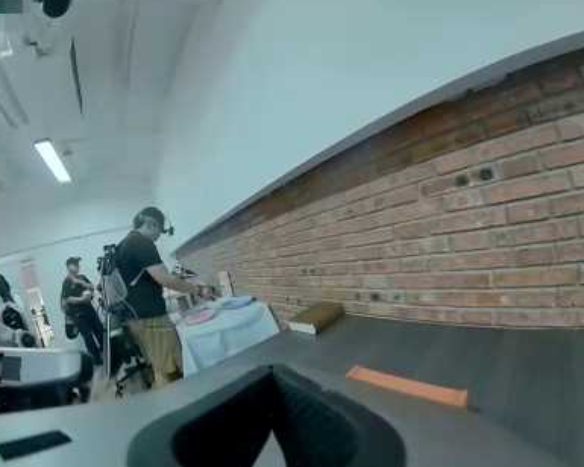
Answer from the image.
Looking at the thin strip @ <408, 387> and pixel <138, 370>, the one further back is pixel <138, 370>.
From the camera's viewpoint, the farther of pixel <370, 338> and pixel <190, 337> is pixel <190, 337>.
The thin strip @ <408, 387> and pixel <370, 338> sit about 372 mm from each other.
